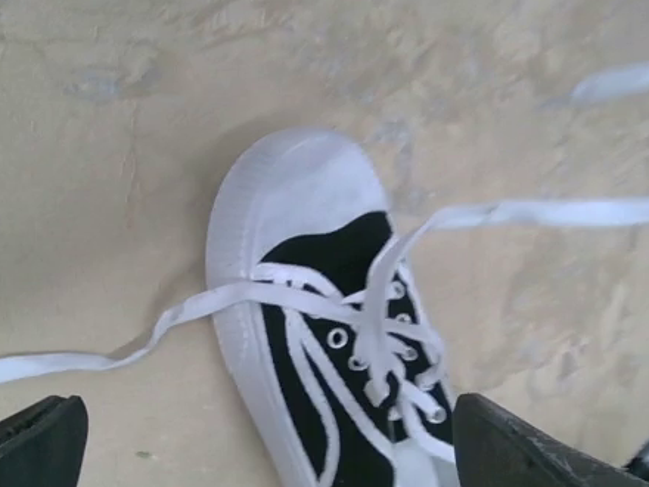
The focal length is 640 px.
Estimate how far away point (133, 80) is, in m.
0.283
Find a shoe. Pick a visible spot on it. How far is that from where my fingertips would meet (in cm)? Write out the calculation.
Where the fingertips would meet: at (266, 410), depth: about 14.8 cm
Shoe: at (353, 433), depth: about 27.1 cm
Forward = object depth - fingertip depth = 27.1 - 14.8 = 12.3 cm
Right of the fingertips: about 3.0 cm
Down from the fingertips: about 3.1 cm
Total distance = sqrt(forward^2 + right^2 + down^2) = sqrt(12.3^2 + 3.0^2 + 3.1^2) = 13.0 cm
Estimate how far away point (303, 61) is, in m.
0.325
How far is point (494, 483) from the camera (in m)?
0.118
